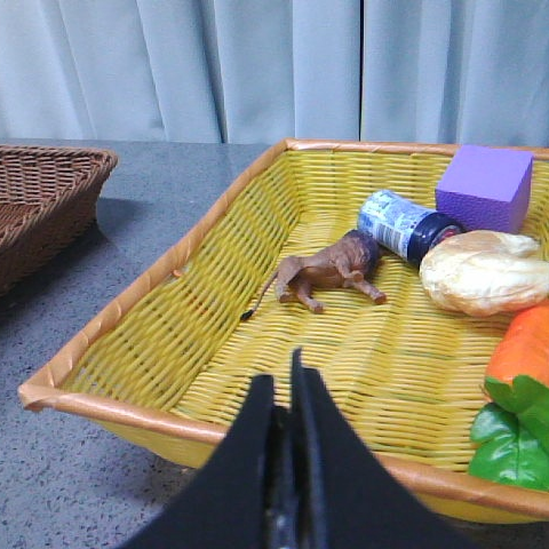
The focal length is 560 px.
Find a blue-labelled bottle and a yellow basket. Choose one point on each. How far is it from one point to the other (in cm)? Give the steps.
Blue-labelled bottle: at (403, 225), depth ≈ 44.7 cm
Yellow basket: at (159, 368), depth ≈ 34.2 cm
Gap in the image plane ≈ 19.5 cm
Depth gap = 44.7 - 34.2 = 10.5 cm
Total distance = sqrt(gap in the image plane^2 + depth gap^2) = sqrt(19.5^2 + 10.5^2) = 22.1 cm
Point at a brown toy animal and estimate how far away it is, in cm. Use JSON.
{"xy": [344, 263], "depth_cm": 42.9}
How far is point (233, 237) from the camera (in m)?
0.461
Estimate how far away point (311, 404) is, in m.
0.096
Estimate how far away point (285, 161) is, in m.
0.552
